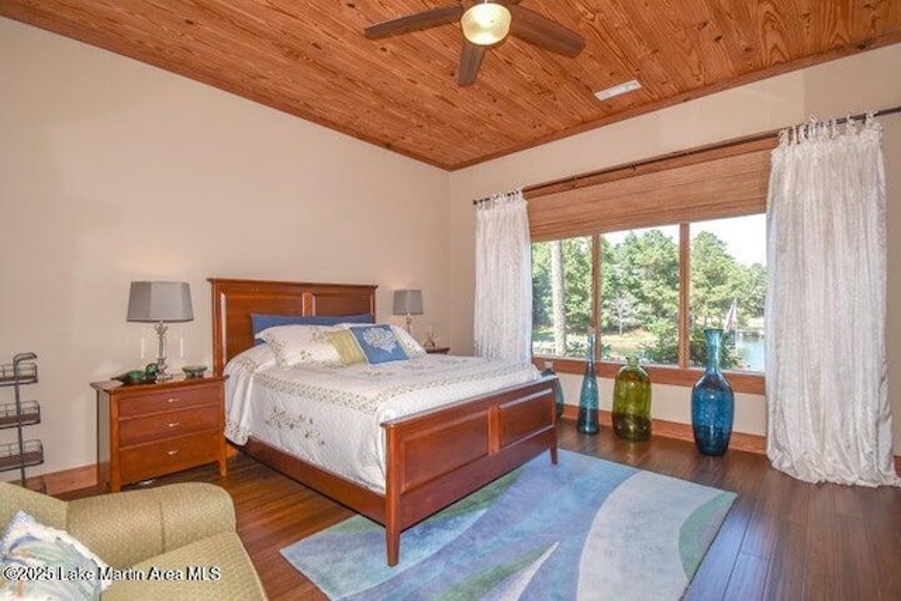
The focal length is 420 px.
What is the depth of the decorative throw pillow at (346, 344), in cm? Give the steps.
Endpoints: (337, 329), (355, 363)
True size ≈ 29.8 cm
Size in pixels = √((355 − 337)² + (363 − 329)²) = 38 px
Depth = focal length × true size ÷ size in pixels = 420 × 29.8 ÷ 38 = 329.4 cm
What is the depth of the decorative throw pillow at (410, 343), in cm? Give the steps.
Endpoints: (390, 324), (422, 356)
True size ≈ 39.5 cm
Size in pixels = √((422 − 390)² + (356 − 324)²) = 45 px
Depth = focal length × true size ÷ size in pixels = 420 × 39.5 ÷ 45 = 368.7 cm
